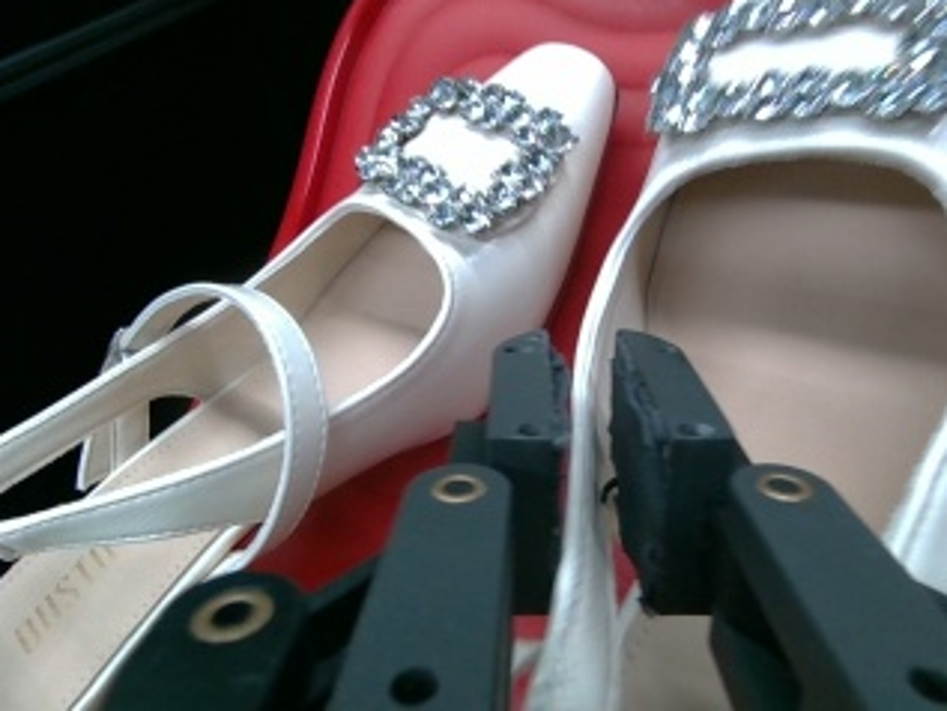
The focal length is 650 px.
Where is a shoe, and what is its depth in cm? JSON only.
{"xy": [419, 273], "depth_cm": 18.9}
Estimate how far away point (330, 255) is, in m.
0.195
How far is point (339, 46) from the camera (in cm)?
25.7
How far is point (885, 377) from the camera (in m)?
0.136
